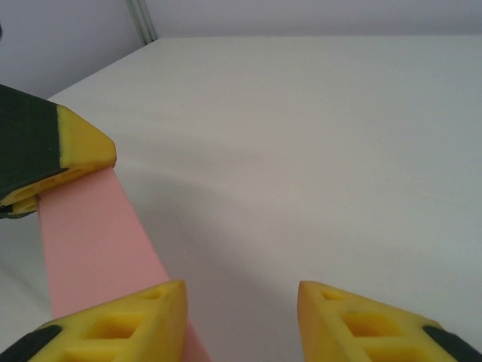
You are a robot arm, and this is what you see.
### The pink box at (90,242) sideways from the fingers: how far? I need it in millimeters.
70 mm left

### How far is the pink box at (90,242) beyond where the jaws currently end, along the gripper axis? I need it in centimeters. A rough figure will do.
4 cm

